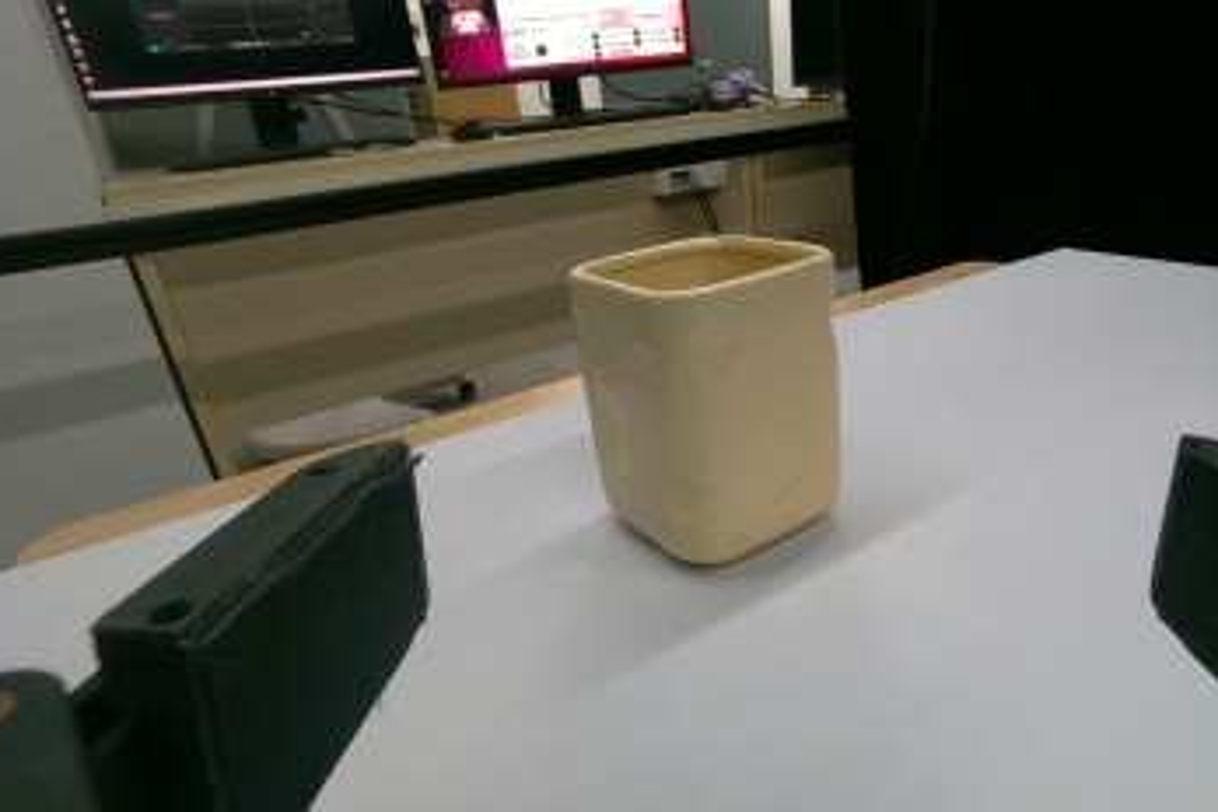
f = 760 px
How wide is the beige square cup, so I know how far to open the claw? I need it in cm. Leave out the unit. 9.5
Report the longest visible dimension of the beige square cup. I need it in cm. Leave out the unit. 13.5
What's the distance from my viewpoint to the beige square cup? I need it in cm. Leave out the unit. 24.3
